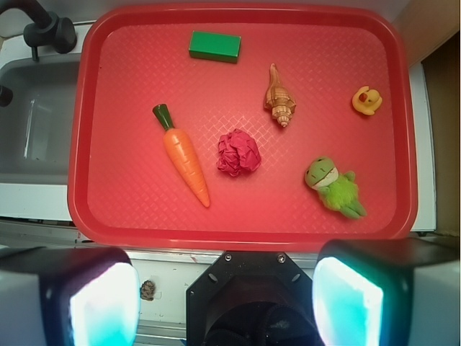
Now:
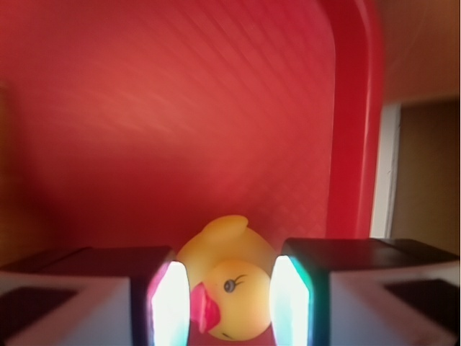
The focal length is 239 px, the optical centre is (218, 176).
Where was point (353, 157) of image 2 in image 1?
[399, 83]
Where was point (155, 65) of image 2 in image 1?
[318, 56]
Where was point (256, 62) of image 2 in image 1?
[352, 53]
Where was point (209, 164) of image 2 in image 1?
[338, 88]
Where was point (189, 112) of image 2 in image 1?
[330, 70]
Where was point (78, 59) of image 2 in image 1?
[295, 55]
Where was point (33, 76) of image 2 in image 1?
[283, 60]
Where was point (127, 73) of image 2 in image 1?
[309, 59]
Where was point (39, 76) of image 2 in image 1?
[284, 60]
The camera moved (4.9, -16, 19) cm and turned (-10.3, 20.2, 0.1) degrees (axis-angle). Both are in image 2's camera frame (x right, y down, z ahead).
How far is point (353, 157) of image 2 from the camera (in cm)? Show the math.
Same point in image 1: (399, 83)
Lens distortion: too large to triangulate
Depth ≈ 12.3 cm
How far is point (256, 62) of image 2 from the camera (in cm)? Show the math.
Same point in image 1: (352, 53)
Lens distortion: too large to triangulate
Depth ≈ 11.3 cm
